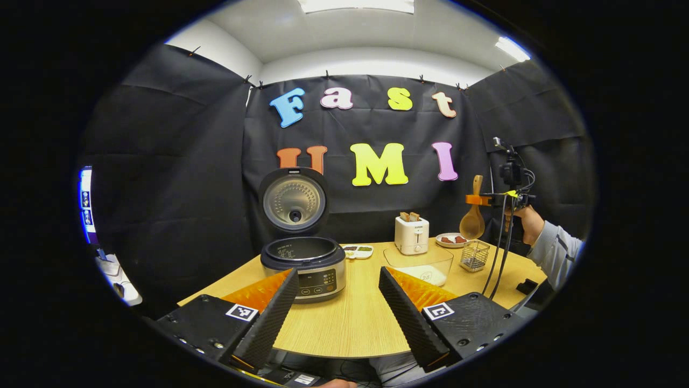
The estimated depth of the white toaster near (411, 235) from the camera is 661 millimeters.
Between the rice cooker near (303, 264) and the small divided dish near (358, 250), the one lying at greater depth is the small divided dish.
Relative to the camera, the wooden desk near (350, 318) sits at a depth of 297 millimeters.
The image puts point (420, 201) at a depth of 999 millimeters.
Taking depth into account, the small divided dish near (358, 250) and the wooden desk near (350, 318) are 480 millimeters apart.
Between the white toaster near (411, 235) and the rice cooker near (303, 264), the distance is 484 millimeters.
Of point (466, 258) and point (297, 99), the more remote from the camera is point (297, 99).
From the viewpoint of this photo, point (399, 207) is 1003 millimeters away.
